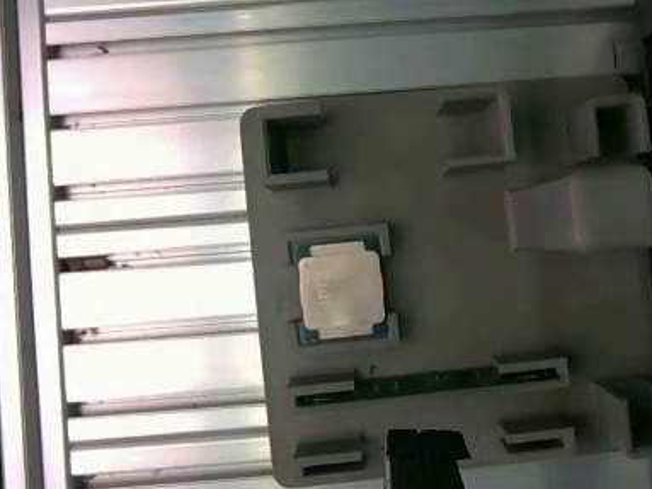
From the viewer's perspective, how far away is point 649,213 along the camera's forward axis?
22.5 centimetres

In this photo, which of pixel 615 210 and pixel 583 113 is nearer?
pixel 615 210

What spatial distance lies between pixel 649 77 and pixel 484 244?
12.8cm

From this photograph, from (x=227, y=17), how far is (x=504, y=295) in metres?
0.219

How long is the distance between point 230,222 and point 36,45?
0.148 metres

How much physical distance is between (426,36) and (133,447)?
0.280 meters

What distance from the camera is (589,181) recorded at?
0.226m

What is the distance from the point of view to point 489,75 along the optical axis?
1.208 feet

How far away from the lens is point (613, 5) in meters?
0.365

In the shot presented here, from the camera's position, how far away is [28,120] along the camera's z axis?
38.4 centimetres

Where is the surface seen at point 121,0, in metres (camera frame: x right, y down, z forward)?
(-0.115, -0.138, 0.381)

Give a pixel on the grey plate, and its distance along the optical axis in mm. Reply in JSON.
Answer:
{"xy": [552, 327], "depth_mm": 365}

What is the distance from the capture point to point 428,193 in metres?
0.366

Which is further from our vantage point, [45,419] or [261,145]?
[45,419]

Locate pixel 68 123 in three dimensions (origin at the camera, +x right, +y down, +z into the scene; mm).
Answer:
(-144, -68, 386)

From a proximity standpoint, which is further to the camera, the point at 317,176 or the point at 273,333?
the point at 273,333

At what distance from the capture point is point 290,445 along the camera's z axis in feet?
1.223

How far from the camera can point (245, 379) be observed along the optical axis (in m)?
0.381
